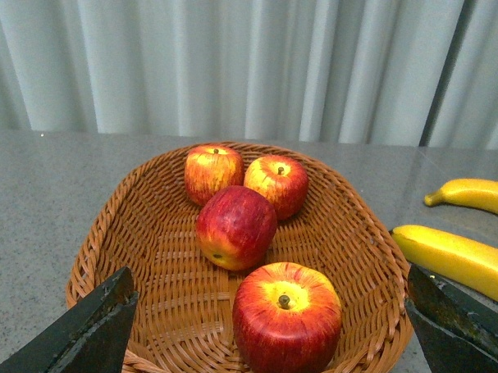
Prompt: What's the fingertip-to-target distance if the target is the brown wicker basket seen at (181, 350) (cm)? Roughly is fine.
Response: approx. 16 cm

Prompt: Robot, how far are your fingertips from the curved yellow banana seen at (471, 193) (cm)? Roughly is fine.
Response: approx. 45 cm

